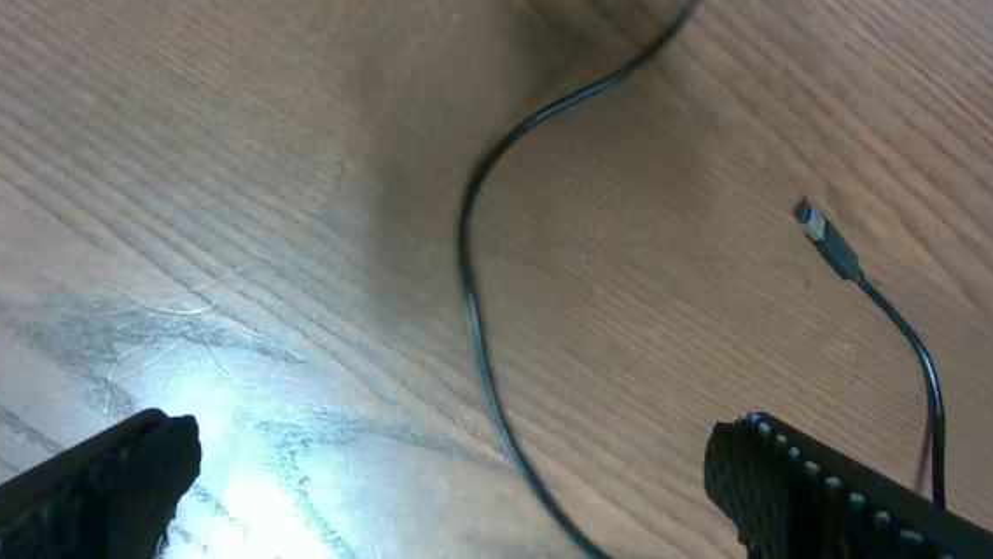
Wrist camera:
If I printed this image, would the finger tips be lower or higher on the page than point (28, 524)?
Higher.
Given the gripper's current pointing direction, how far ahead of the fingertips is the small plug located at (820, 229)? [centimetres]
18 centimetres.
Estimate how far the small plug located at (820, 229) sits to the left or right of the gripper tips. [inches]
7 inches right.
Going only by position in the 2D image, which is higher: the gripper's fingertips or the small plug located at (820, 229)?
The small plug located at (820, 229).
